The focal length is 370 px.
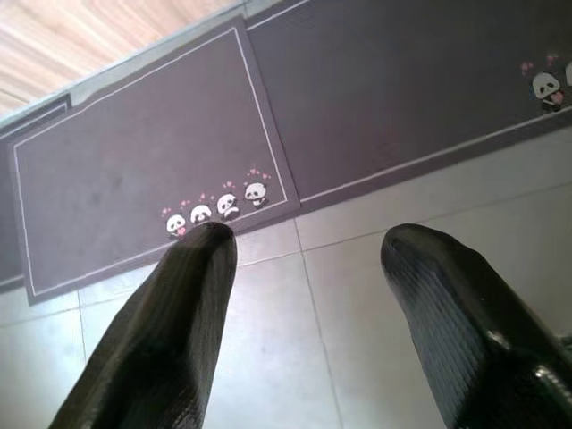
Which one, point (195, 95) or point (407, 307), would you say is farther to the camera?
point (195, 95)

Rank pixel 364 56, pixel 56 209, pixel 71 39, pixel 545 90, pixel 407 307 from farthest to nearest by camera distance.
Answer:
pixel 56 209 → pixel 71 39 → pixel 364 56 → pixel 545 90 → pixel 407 307

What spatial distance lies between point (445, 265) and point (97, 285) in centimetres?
90.1

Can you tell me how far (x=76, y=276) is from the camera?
0.840 metres

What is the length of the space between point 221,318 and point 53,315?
0.964m

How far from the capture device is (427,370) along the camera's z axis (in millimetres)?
79

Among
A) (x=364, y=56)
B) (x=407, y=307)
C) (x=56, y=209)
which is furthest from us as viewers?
(x=56, y=209)

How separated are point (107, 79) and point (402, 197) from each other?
78.6 centimetres

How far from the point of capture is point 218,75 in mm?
791

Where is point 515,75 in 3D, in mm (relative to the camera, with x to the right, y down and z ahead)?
(383, -227, 592)

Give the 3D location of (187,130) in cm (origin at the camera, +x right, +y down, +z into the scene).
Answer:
(-22.3, -17.8, 79.2)

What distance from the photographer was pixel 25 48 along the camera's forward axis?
77.5 centimetres

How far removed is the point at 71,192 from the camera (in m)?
0.879

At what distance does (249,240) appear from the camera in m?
0.703

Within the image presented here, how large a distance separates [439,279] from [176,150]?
787 mm

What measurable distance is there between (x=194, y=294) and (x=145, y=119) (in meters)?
0.871

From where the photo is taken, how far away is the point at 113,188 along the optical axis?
837 millimetres

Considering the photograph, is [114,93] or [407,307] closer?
[407,307]

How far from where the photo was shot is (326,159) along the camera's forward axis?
676mm

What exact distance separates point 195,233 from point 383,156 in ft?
1.970

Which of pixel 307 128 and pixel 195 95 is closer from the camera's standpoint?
pixel 307 128

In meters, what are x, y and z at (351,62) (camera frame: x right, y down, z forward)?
(0.125, -0.291, 0.693)

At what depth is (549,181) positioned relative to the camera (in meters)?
0.550
